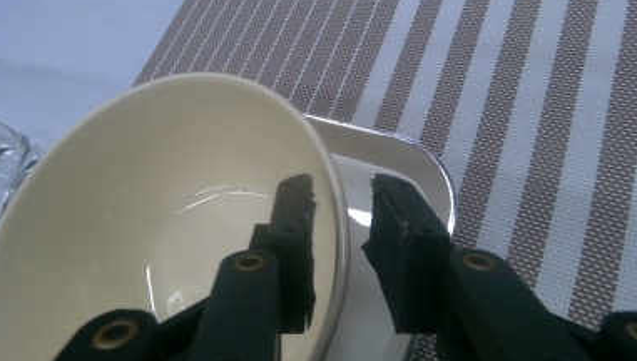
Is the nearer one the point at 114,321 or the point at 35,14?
the point at 114,321

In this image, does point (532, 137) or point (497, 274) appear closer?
point (497, 274)

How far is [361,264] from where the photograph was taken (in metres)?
0.149

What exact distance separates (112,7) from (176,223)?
0.214 meters

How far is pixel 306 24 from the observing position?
212mm

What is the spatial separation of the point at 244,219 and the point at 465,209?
9.2 centimetres

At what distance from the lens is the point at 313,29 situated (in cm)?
20.9

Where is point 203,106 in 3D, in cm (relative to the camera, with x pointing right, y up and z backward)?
(-4.1, 2.7, -12.9)

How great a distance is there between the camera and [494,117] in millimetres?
161

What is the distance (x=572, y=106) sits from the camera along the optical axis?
0.507 ft

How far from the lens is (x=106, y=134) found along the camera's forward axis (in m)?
0.132

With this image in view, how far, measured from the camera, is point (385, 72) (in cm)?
18.5

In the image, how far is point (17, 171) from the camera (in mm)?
214

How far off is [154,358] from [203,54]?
207mm

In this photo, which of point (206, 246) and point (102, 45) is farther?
point (102, 45)

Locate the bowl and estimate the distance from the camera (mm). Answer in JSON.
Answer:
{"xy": [146, 229], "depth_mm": 153}

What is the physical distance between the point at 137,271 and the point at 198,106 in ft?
0.252

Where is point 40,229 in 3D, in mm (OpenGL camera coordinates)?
(-100, -18, -126)
